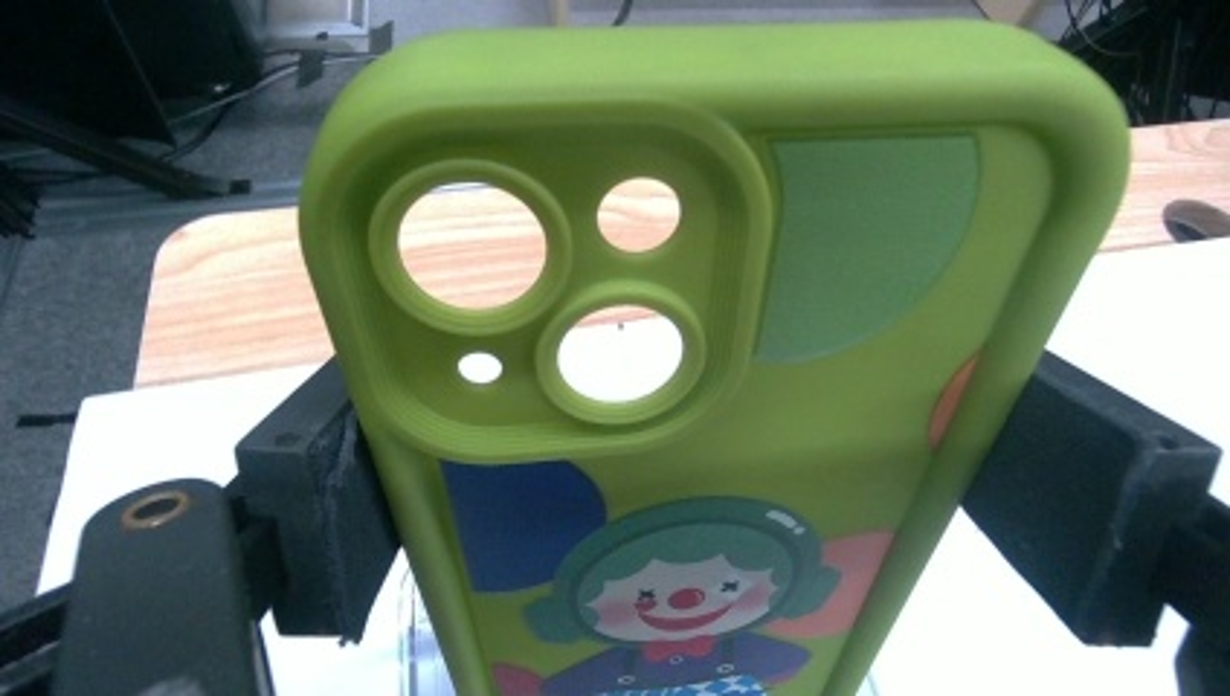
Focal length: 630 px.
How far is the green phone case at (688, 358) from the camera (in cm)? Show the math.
Physical span ~ 7.5 cm
Edge pixels: (340, 358), (1039, 358)
Apparent span = 1039 - 340 = 699 px
Depth = focal length * physical span / apparent span = 630 * 7.5 / 699 = 6.8 cm
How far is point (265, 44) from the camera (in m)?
1.39
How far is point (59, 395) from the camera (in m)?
1.03
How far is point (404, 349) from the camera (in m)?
0.06
